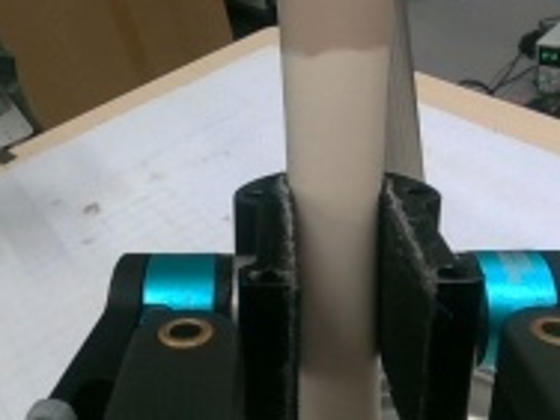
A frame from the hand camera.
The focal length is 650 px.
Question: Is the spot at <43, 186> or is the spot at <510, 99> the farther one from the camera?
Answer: the spot at <510, 99>

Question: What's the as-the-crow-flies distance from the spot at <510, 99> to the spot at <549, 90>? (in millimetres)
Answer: approx. 106 mm

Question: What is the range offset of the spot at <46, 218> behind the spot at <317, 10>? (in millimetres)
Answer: approx. 575 mm

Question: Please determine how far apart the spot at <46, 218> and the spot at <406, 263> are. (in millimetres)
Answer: approx. 628 mm

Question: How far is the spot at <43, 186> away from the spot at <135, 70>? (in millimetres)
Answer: approx. 1610 mm

